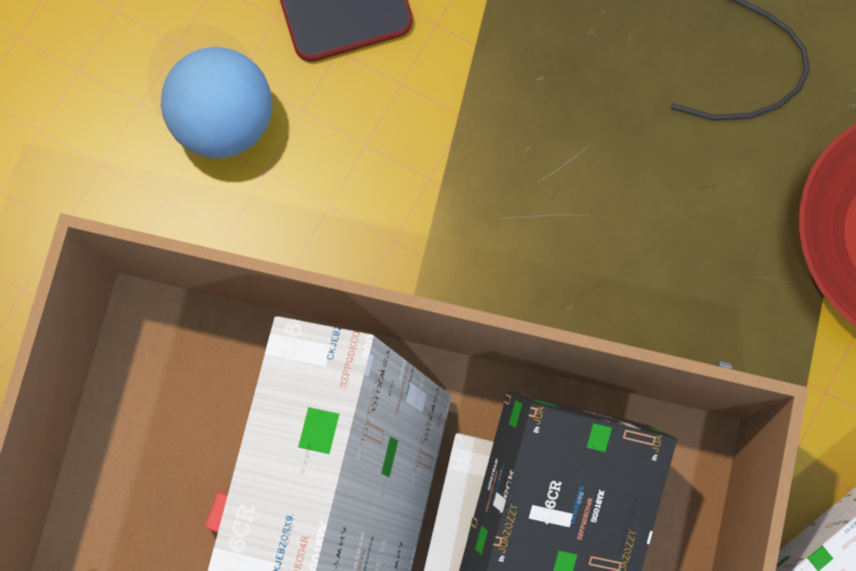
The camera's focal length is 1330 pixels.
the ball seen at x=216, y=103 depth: 77 cm
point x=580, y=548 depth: 70 cm
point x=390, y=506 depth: 71 cm
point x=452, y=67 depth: 85 cm
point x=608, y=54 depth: 85 cm
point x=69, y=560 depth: 78 cm
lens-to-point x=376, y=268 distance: 82 cm
